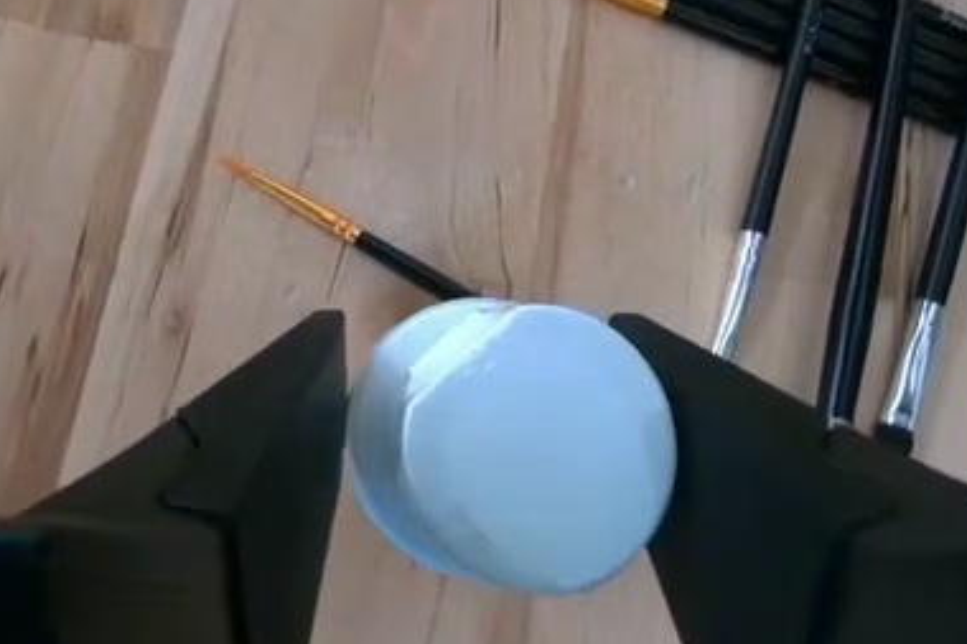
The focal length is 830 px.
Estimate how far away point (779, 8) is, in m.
0.201
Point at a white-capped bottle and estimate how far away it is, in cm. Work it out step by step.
Location: (510, 444)
Opposite edges: (494, 585), (529, 305)
Size in the image = √((529 − 494)² + (585 − 305)²) = 282 px
Physical size ≈ 2.7 cm
Depth = focal length × physical size / size in the image = 830 × 2.7 / 282 = 7.9 cm
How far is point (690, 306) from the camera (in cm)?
18.6
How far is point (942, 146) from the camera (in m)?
0.203
